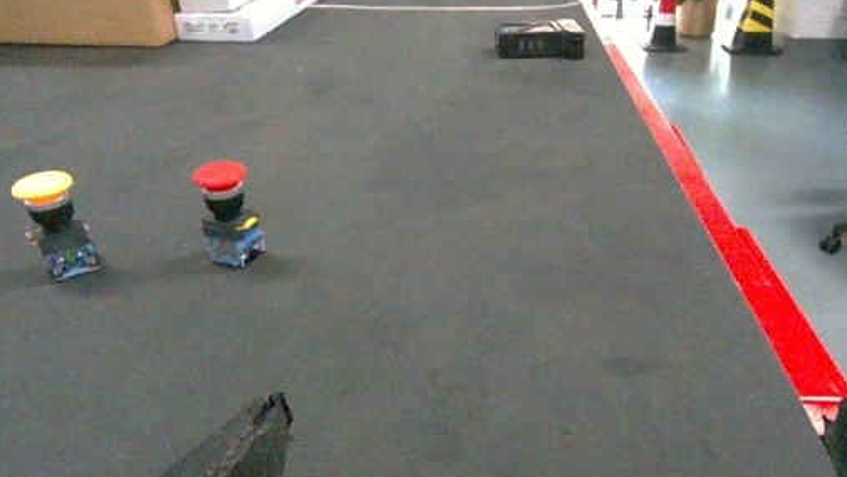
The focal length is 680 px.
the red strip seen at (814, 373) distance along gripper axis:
279 mm
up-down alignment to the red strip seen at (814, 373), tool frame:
220 mm down
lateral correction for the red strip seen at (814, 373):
Right
